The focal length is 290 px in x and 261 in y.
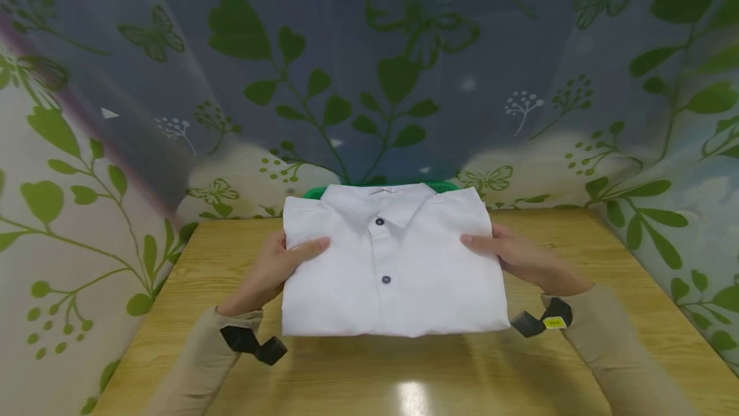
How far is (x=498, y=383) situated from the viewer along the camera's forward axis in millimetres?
459

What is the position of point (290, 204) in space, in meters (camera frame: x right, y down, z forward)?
(-0.111, -0.005, 0.407)

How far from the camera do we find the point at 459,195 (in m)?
0.414

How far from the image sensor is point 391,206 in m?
0.417

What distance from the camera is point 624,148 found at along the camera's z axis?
54.3cm

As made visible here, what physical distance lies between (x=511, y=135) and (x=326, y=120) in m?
0.342

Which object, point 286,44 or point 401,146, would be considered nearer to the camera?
point 286,44

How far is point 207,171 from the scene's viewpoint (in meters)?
0.614

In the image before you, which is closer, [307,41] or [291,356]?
[307,41]

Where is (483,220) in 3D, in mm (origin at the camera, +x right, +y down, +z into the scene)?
(156, 18, 399)

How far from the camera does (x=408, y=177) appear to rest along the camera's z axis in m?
0.650

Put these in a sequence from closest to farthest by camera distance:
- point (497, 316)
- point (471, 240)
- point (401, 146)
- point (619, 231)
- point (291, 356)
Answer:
point (497, 316), point (471, 240), point (291, 356), point (401, 146), point (619, 231)

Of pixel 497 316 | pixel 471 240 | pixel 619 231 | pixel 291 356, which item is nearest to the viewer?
pixel 497 316

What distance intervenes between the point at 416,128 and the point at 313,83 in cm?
20.1

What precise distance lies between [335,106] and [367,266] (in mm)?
301

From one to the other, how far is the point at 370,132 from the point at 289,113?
0.476ft

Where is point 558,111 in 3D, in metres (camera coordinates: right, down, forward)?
(0.319, -0.182, 0.492)

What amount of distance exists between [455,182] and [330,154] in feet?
0.946

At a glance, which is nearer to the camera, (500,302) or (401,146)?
(500,302)

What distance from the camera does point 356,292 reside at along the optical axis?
0.379 m

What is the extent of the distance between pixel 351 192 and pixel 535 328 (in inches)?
12.26

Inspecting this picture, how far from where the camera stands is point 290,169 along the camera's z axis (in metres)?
0.610

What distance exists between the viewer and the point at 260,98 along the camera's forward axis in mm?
469
